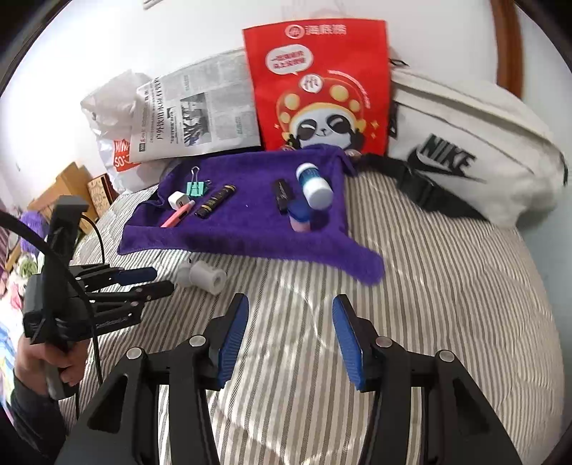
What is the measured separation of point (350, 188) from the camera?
0.326 m

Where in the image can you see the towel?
[250,229]

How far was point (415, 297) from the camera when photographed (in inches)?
7.46

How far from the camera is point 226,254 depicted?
0.262 m

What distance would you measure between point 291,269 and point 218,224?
0.134 meters

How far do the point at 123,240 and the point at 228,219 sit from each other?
0.192 meters

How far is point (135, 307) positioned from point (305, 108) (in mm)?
361

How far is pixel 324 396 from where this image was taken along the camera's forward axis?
0.144 metres

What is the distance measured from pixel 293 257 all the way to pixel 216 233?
0.091 meters

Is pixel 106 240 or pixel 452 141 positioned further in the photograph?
pixel 106 240

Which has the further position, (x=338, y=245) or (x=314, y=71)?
(x=314, y=71)

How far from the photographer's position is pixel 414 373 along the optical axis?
61 millimetres

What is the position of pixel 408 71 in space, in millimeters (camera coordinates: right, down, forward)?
(183, -268, 227)

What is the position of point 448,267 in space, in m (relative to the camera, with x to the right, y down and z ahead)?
(0.182, 0.028, 0.205)

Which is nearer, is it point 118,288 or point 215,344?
point 215,344

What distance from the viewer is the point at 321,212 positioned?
0.285 m

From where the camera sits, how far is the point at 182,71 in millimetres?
283

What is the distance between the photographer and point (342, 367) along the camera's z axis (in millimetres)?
159
